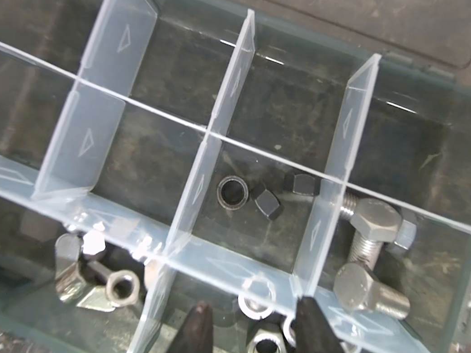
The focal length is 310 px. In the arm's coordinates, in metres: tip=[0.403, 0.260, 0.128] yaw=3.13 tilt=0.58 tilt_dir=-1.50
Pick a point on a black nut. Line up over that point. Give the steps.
Black nut: at (268, 204)
Spot straight below the gripper: (261, 242)
Error right in the image ≈ 0.006 m
Error up in the image ≈ 0.025 m
Image right, in the arm's axes = (cos(yaw), sin(yaw)) = (cos(3.13), sin(3.13)) = (-1.000, 0.012)
Image up, in the arm's axes = (-sin(yaw), cos(yaw)) = (-0.012, -1.000)
Move = error right × image right + error up × image up = 0.006 × (-1.000, 0.012) + 0.025 × (-0.012, -1.000) = (-0.006, -0.025) m
Goal = tip + move = (0.403, 0.260) + (-0.006, -0.025) = (0.397, 0.235) m
Distance to move = √((-0.006)² + (-0.025)²) = 0.026 m
Already lined up (within 0.02 m)? 0.026 ≥ 0.02, so no
